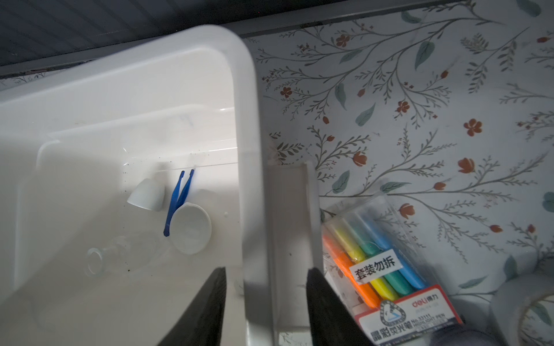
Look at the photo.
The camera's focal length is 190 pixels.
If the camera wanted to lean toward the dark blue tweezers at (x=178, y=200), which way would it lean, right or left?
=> Left.
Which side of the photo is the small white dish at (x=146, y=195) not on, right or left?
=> Right.
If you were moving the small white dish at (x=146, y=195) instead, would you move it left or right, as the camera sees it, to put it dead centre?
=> Right.
